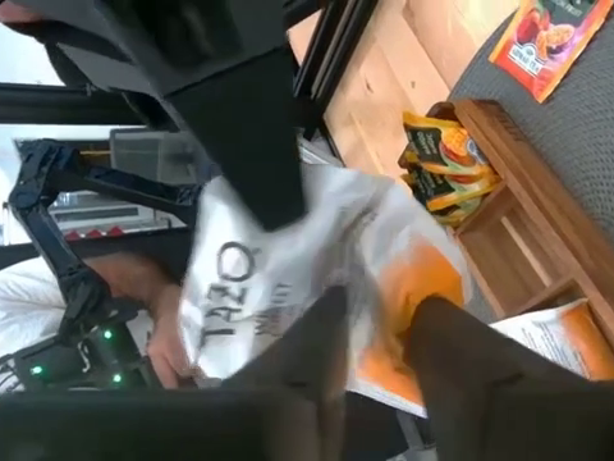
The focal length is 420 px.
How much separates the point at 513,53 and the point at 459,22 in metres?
0.075

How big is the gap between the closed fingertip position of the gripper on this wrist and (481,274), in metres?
0.235

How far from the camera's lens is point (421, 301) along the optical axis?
0.095 metres

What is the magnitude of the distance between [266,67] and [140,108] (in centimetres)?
9.5

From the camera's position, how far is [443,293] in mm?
94

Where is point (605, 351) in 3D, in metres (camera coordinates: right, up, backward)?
(0.202, -0.082, -0.262)

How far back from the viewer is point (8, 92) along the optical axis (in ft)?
1.458

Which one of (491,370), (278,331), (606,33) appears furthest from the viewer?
(606,33)

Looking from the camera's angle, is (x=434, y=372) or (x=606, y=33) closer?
(x=434, y=372)

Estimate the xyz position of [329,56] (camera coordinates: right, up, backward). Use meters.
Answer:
(0.031, 0.230, -0.549)

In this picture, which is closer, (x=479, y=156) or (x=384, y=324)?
(x=384, y=324)

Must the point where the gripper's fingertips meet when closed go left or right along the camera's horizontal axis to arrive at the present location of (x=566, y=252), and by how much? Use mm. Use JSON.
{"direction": "right", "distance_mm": 145}

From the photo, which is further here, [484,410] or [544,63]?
[544,63]

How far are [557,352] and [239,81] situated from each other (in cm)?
28.3

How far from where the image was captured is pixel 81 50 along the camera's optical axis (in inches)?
4.66

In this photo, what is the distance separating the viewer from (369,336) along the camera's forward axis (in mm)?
98

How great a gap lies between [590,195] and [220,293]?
0.283 m

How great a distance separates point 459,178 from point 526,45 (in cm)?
11.5

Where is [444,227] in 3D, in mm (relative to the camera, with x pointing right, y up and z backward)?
(113, 3, -331)

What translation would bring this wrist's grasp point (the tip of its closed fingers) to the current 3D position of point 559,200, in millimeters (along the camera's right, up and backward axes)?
(158, 40, -168)

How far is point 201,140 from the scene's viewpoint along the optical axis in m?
0.089

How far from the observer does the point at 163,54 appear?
8.5 cm

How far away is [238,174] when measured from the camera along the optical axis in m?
0.092

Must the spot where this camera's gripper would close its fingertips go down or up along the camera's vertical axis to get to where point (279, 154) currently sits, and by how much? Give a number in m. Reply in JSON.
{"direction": "up", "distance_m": 0.036}

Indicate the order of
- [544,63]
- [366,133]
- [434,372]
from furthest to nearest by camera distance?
1. [366,133]
2. [544,63]
3. [434,372]

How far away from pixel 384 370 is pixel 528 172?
245 mm

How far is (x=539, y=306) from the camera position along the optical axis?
278 mm
